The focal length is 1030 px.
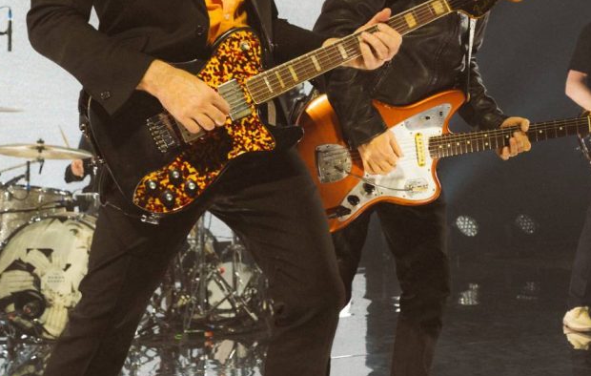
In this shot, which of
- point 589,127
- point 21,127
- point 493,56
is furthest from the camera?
point 493,56

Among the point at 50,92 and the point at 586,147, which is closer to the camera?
the point at 586,147

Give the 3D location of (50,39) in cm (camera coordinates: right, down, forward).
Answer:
(-54, -33, 227)

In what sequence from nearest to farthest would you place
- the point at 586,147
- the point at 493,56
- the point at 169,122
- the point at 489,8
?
the point at 169,122
the point at 489,8
the point at 586,147
the point at 493,56

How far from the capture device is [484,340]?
5566 mm

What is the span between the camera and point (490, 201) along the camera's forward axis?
10163 millimetres

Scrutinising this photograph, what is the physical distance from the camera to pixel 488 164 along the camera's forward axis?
10161 millimetres

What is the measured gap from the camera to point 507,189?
10.3m

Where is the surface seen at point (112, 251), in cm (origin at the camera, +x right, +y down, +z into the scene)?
(-41, 14, 234)

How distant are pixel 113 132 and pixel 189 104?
23 centimetres

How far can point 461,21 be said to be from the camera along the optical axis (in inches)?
124

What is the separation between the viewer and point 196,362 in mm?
5062

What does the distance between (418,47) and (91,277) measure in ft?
4.36

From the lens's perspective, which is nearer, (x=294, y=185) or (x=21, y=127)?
(x=294, y=185)

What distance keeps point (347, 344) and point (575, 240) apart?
228 inches

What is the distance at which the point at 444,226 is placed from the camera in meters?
3.21

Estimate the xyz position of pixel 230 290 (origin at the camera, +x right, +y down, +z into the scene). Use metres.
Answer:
(-0.38, 0.60, 6.09)

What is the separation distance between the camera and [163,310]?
6010 millimetres

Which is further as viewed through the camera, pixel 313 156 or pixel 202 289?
pixel 202 289

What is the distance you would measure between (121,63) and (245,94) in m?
0.31

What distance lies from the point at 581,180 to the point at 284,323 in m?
8.67

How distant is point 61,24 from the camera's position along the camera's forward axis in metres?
2.26

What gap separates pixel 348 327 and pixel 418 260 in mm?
2961
